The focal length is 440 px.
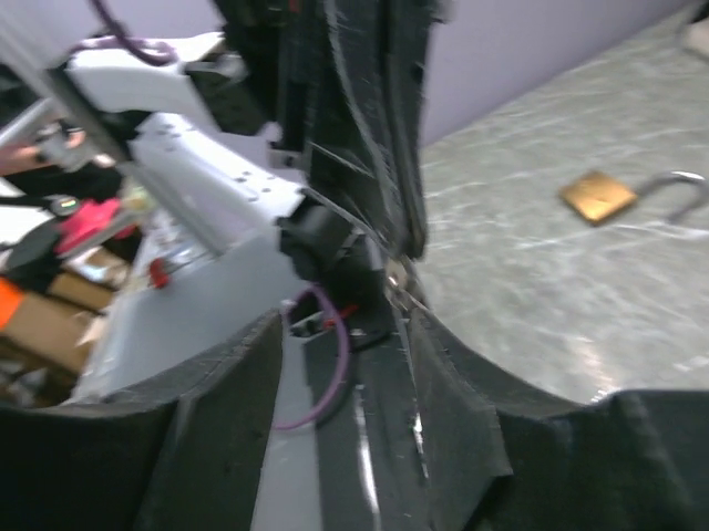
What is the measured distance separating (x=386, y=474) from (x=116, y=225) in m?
1.114

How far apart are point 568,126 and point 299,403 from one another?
0.510 m

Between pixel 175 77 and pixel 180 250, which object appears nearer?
pixel 175 77

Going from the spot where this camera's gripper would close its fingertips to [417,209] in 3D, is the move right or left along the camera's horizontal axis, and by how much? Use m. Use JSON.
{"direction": "right", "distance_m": 0.027}

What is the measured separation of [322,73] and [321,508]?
37.4cm

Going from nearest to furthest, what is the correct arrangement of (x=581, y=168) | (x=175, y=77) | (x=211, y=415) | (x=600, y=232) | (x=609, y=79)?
1. (x=211, y=415)
2. (x=175, y=77)
3. (x=600, y=232)
4. (x=581, y=168)
5. (x=609, y=79)

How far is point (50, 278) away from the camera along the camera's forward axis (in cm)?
158.0

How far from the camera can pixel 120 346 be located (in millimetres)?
781

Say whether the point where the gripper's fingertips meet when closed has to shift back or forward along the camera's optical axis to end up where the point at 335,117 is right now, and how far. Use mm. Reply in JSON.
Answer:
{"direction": "forward", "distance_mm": 56}

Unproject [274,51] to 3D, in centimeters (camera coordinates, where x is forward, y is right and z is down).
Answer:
(29.3, -6.0, -14.3)

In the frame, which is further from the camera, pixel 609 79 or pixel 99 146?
pixel 609 79

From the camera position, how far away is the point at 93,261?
2525 mm

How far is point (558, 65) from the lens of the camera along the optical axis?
72.0cm

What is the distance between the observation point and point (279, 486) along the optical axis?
0.436 m

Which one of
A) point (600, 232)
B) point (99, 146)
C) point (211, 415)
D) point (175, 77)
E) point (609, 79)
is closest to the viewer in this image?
point (211, 415)

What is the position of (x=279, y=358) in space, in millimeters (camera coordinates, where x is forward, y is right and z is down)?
(136, -26, 30)

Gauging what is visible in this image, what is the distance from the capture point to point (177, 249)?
87.4cm

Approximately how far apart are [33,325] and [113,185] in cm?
113.5

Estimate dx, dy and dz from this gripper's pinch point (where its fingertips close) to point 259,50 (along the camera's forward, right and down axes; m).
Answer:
(0.139, -0.063, -0.160)

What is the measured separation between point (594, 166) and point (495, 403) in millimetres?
542

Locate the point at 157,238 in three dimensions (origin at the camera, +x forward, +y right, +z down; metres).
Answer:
(0.859, -0.405, -0.049)

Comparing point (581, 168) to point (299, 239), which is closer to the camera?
point (299, 239)

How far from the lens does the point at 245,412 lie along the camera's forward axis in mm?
99

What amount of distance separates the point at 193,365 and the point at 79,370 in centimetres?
239.9

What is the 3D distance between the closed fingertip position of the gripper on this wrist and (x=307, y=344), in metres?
0.415

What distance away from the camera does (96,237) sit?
1.210 m

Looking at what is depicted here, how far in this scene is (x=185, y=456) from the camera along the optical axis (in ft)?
0.222
